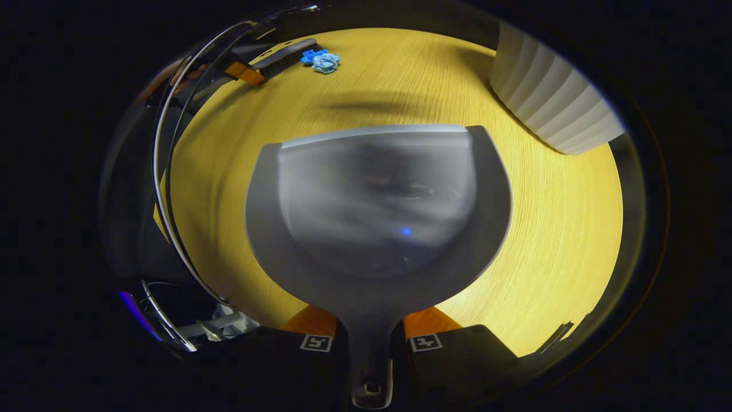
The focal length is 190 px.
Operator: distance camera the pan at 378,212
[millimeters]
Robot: Roughly 153 millimeters.
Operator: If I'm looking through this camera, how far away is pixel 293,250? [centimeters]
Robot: Roughly 14.6 centimeters.
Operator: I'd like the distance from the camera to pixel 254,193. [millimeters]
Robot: Roughly 137 millimeters.
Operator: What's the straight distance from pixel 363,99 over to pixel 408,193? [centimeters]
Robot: Roughly 13.9 centimeters.
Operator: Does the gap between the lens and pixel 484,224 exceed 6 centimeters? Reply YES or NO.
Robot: YES.
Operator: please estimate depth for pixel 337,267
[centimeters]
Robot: Roughly 14.8 centimeters.
